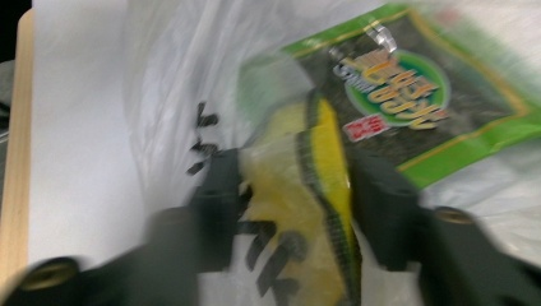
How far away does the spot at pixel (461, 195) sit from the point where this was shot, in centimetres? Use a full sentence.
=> Relative to the camera, the spot at pixel (461, 195) sits at a depth of 12.9 cm.
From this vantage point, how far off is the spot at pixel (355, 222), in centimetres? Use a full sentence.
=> The range from the camera to the spot at pixel (355, 222) is 8.3 cm.
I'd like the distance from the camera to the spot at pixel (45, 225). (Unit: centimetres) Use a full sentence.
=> The distance between the lens and the spot at pixel (45, 225) is 15.0 cm.
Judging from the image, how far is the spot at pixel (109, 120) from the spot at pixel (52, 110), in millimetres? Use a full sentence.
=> Measured point to point, the spot at pixel (109, 120) and the spot at pixel (52, 110) are 48 mm apart.
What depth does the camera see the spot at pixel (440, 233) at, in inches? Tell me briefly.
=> The depth of the spot at pixel (440, 233) is 2.4 in.
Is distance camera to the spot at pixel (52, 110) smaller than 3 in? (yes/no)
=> No.
